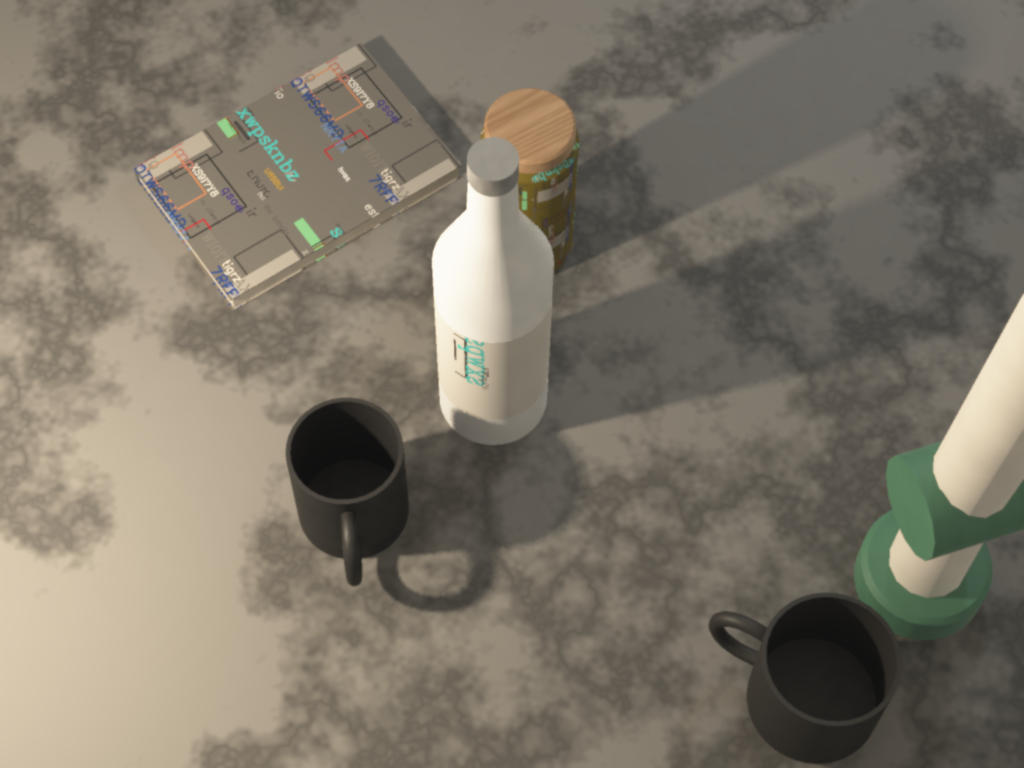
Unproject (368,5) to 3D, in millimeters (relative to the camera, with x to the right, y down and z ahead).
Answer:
(-113, -298, 1556)

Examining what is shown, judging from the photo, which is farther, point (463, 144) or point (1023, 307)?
point (463, 144)

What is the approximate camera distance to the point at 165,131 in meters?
1.50

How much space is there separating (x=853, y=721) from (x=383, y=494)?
327mm

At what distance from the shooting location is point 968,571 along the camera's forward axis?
1.30m

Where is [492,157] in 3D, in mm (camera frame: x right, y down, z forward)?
(-11, -130, 1131)

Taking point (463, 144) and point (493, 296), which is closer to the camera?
point (493, 296)

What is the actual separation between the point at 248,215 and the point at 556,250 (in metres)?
0.23

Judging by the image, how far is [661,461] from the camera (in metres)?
1.38

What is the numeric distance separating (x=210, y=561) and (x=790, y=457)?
40.7cm

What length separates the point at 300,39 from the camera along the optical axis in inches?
60.62

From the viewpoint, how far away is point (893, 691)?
3.990 feet

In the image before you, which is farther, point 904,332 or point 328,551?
point 904,332

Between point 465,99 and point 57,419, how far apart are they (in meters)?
0.40

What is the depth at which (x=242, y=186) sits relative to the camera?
57.39 inches

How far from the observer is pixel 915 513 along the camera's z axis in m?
1.19

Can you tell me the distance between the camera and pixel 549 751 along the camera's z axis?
4.199ft

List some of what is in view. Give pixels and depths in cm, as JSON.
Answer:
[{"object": "bottle", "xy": [493, 305], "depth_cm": 121.1}]
